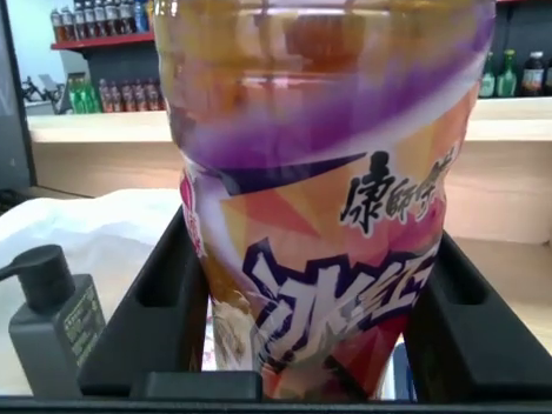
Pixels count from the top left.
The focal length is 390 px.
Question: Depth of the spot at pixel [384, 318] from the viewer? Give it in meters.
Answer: Close to 0.083 meters.

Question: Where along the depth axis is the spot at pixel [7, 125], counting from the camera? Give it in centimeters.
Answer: Estimated at 50.3 centimeters.

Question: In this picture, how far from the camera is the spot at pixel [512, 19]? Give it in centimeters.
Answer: 157.4 centimeters from the camera.

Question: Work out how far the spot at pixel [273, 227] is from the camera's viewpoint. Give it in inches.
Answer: That's 2.7 inches.

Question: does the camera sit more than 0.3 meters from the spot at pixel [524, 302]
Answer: Yes.

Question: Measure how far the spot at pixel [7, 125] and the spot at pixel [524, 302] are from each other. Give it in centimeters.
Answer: 64.3 centimeters

